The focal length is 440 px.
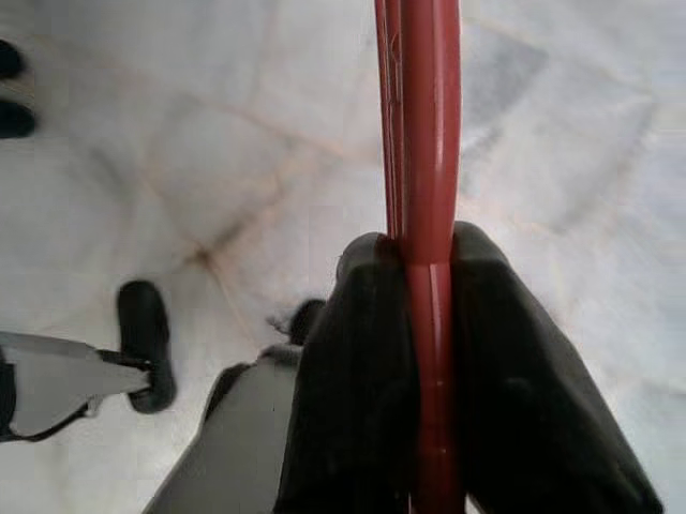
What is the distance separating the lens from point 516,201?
616 mm

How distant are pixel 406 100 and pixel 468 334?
3.7 centimetres

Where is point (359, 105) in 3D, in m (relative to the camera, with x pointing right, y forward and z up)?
(0.019, 0.615, 0.215)

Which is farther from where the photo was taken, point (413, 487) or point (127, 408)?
point (127, 408)

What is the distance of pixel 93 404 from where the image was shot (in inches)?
20.20

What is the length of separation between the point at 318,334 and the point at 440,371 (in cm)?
2.0

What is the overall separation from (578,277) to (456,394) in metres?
0.636

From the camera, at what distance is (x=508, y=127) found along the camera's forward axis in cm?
61.5

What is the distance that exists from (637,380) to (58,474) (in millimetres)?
867

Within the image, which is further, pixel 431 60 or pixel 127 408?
pixel 127 408

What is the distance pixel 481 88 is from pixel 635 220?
288mm

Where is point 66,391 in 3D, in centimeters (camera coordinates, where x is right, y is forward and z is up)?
(-28.8, 44.2, -14.0)

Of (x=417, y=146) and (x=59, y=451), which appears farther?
(x=59, y=451)

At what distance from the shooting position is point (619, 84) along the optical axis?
1.996 feet

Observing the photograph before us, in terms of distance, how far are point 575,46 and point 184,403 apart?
2.508ft

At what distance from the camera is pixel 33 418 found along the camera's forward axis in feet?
1.331

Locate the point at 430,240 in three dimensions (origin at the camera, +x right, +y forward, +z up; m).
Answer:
(0.014, 0.070, 0.002)

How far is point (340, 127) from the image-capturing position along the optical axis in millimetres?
616

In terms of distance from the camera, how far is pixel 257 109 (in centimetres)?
62.1

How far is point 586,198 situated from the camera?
0.615 metres

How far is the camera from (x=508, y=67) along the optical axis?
0.613m
